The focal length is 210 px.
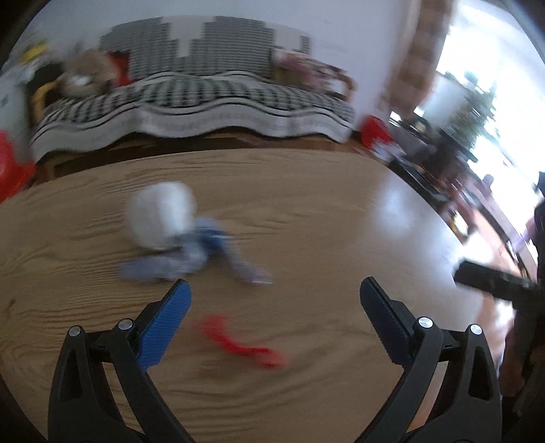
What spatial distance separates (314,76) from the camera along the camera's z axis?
3.089 ft

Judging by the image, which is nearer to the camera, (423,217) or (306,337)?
(306,337)

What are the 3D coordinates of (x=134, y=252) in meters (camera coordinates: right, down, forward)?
(-0.166, 0.037, 0.208)

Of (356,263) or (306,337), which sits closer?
(306,337)

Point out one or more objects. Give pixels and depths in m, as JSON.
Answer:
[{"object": "thin red scrap", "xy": [237, 348], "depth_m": 0.165}, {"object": "blue-and-white wrapper", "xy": [197, 255], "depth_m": 0.202}, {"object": "crumpled white paper ball", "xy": [160, 215], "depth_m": 0.187}]

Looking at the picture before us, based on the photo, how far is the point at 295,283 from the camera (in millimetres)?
230

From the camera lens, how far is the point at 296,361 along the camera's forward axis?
166mm

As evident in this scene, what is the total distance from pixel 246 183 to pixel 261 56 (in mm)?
1223

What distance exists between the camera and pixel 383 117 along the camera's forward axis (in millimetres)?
2036

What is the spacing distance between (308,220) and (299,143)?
773 millimetres

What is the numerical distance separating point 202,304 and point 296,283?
10.6cm

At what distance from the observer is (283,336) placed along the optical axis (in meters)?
0.18

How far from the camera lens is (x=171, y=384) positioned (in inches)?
4.90

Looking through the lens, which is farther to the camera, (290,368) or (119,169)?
(119,169)

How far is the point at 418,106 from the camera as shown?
1.61 m

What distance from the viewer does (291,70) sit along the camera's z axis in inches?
39.69

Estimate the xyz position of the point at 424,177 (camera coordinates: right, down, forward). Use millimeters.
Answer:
(1049, -302, 1153)

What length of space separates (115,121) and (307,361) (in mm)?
920
